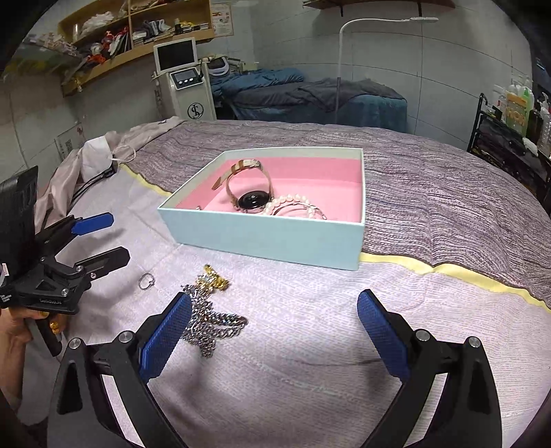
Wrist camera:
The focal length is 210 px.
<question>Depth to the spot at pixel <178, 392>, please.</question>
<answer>Close to 10.1 cm.</answer>
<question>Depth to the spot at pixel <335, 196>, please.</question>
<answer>Close to 24.3 cm.</answer>
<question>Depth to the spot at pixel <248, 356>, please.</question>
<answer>Close to 12.2 cm.</answer>
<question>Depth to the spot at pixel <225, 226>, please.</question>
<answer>Close to 17.6 cm.</answer>
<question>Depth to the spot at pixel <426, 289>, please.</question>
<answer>Close to 12.8 cm.</answer>
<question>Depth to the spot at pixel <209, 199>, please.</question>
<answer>Close to 27.6 cm.</answer>
